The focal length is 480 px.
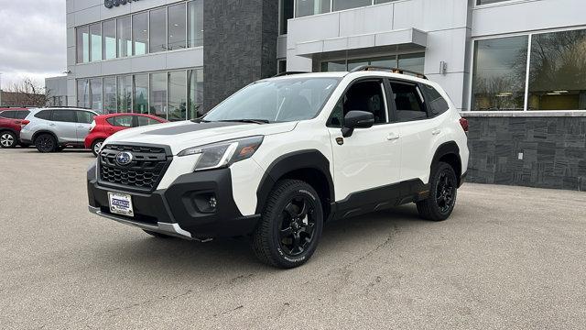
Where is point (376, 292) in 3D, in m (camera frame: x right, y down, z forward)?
(0.63, 0.97, 3.63)

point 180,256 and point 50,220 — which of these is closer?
point 180,256

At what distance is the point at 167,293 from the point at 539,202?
6603 millimetres

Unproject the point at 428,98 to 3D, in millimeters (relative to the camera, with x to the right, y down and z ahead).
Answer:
(1700, -830, 5996)

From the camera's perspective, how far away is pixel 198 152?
11.9 ft

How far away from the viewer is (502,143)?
10.4 m

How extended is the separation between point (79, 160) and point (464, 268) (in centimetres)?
1268

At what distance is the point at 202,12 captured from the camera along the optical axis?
67.9 ft

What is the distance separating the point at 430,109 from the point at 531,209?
8.51 feet

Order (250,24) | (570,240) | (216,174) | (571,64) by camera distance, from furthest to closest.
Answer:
(250,24)
(571,64)
(570,240)
(216,174)

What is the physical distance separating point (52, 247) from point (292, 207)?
8.50 feet

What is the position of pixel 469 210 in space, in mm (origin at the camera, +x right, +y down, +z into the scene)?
(2571, 661, 6996)

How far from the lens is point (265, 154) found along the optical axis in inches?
149

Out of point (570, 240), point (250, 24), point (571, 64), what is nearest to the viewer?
point (570, 240)

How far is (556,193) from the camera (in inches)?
354

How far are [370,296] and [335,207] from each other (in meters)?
1.07

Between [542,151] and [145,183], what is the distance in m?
8.79

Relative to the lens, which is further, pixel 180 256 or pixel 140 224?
pixel 180 256

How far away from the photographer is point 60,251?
15.4 ft

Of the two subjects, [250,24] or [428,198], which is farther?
[250,24]

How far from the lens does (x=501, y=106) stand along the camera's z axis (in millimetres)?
12492

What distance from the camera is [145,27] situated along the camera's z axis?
77.0 feet

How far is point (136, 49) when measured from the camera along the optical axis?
2408cm
